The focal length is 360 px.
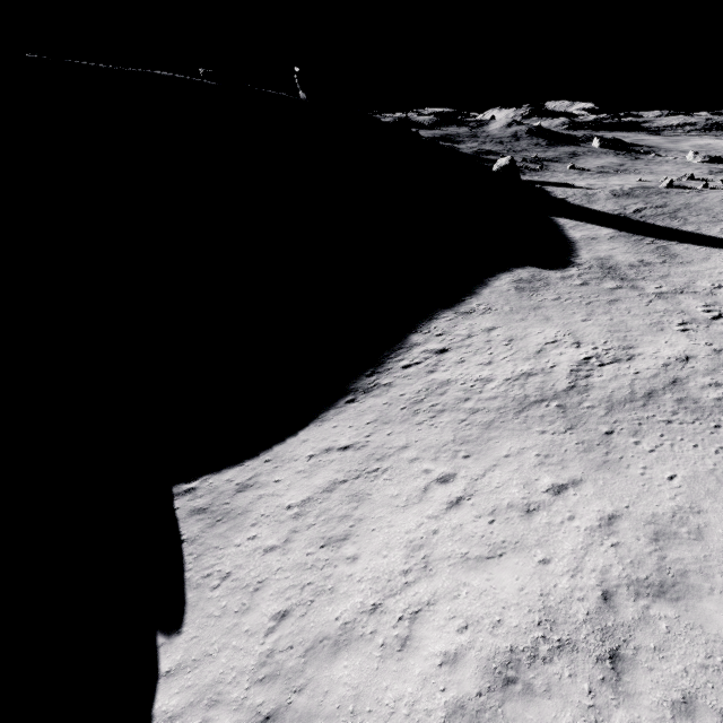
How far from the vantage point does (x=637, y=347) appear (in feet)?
59.1

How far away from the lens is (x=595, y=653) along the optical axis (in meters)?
7.61

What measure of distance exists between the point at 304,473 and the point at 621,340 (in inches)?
683

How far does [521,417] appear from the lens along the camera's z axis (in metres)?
14.5

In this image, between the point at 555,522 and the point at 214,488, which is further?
the point at 214,488

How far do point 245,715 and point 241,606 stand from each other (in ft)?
7.42

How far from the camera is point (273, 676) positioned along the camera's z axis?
793 cm

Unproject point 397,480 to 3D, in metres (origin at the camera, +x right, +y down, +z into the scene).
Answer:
(1.24, 4.14, 12.55)

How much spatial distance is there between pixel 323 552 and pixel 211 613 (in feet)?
10.2

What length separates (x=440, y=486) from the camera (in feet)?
39.7

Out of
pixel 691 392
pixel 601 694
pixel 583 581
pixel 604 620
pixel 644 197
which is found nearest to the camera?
pixel 601 694

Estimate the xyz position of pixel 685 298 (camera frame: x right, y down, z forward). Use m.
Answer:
(20.82, -4.03, 23.25)

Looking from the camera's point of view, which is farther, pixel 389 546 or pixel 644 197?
pixel 644 197

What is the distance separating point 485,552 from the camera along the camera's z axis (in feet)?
32.3

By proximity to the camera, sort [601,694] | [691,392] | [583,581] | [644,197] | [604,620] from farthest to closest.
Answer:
[644,197] > [691,392] > [583,581] > [604,620] > [601,694]

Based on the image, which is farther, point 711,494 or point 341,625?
point 711,494

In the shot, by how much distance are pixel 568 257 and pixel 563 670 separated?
32959mm

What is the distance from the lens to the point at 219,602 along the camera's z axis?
30.8ft

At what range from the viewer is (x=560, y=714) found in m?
6.86

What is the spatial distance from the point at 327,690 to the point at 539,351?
651 inches

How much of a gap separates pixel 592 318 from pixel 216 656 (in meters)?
23.3

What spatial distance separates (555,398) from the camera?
1530 cm

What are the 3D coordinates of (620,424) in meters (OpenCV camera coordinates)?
(9.66, 2.34, 13.47)
